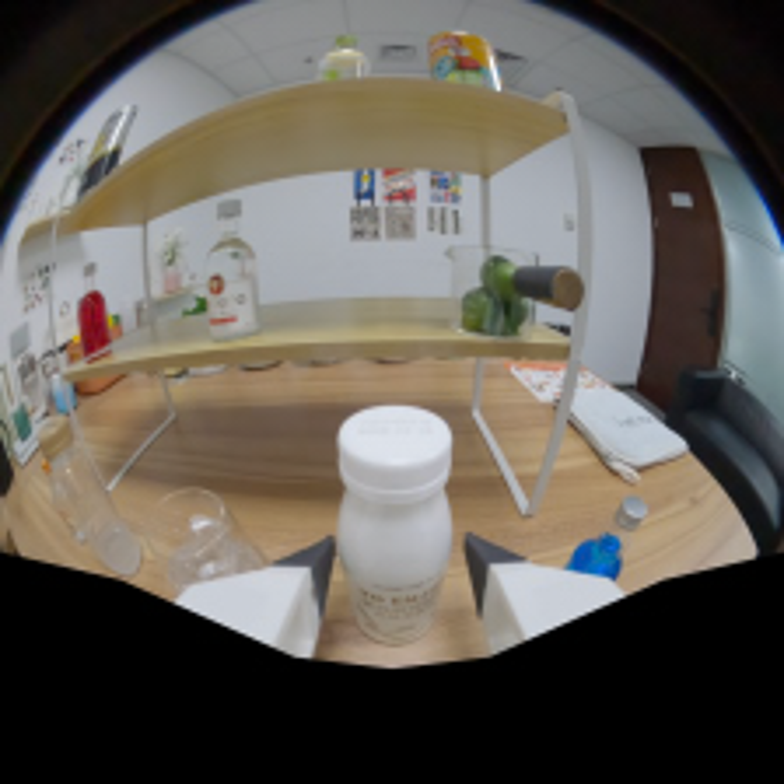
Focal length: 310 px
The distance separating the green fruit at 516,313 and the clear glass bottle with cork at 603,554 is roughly 15.8 centimetres.
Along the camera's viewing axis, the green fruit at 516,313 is 16.7 centimetres out.
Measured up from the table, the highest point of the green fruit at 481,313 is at 18.7 centimetres.
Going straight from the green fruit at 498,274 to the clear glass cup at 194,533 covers 25.7 centimetres.
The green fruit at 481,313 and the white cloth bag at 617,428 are 31.3 centimetres apart.
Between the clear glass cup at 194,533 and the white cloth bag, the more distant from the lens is the white cloth bag.
